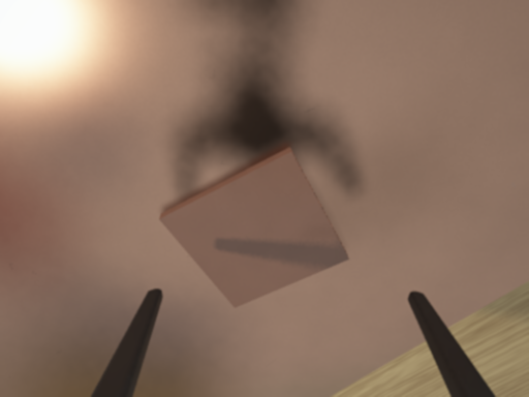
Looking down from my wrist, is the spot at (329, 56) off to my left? No.
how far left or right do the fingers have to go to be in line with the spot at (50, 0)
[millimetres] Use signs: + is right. -69
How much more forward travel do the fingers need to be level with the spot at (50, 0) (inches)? 1.3
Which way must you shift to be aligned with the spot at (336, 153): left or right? right
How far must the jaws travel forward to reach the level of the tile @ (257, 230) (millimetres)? 30
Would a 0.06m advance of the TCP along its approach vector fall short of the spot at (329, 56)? No.
